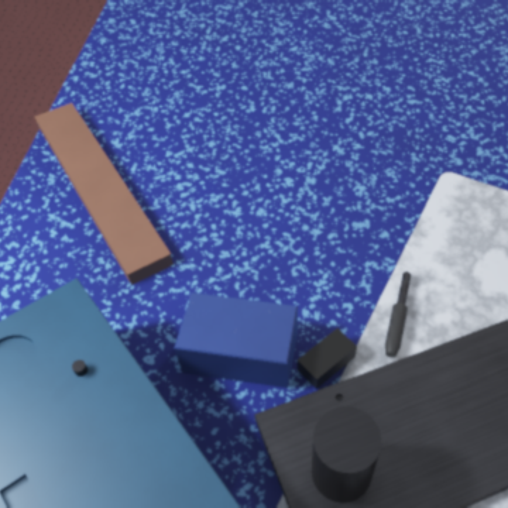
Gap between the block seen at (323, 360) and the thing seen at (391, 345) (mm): 19
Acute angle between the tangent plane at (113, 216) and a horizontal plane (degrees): 0
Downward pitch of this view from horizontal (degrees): 53
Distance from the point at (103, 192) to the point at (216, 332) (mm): 171
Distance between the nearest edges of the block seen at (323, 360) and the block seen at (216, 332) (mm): 4
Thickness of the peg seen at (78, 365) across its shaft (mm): 7
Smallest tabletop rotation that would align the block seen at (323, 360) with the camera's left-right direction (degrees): 39
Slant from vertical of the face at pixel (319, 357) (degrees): 90
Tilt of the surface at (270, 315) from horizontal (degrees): 0
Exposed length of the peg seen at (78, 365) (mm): 6
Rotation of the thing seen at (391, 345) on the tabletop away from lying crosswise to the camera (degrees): 73
